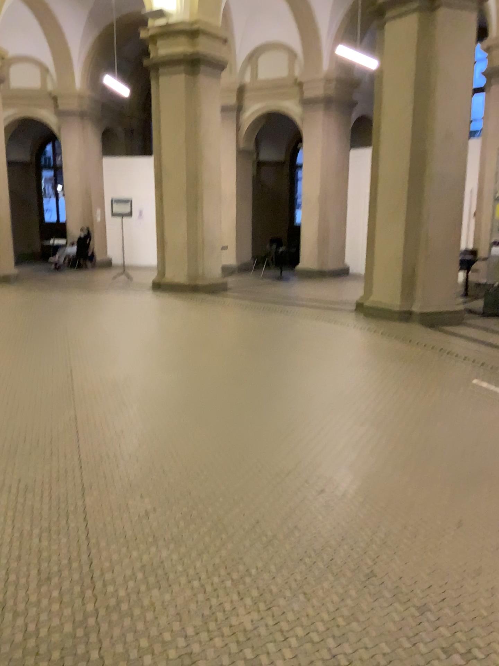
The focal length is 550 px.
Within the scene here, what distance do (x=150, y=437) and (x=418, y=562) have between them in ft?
5.99

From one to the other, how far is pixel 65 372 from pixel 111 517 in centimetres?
252

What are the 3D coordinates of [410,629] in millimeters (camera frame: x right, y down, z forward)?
(551, 1032, 1881)

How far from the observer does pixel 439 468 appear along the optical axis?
3107mm

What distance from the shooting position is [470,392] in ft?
14.5

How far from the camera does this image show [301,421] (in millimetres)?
3803

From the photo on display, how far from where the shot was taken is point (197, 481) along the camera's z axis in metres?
2.93

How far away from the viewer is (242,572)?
2168 millimetres

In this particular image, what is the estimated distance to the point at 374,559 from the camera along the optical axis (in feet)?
7.46

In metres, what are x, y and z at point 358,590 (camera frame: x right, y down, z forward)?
(0.41, 0.99, 2.08)

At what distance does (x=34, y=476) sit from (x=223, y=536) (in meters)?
1.20

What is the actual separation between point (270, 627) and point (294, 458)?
1380 mm

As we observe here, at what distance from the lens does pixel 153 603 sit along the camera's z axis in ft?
6.56

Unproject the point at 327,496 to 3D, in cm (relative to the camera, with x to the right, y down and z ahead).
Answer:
(40, 86, 278)

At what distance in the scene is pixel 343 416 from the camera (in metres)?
3.91

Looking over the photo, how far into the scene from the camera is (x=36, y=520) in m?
2.55

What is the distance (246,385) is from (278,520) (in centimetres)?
207
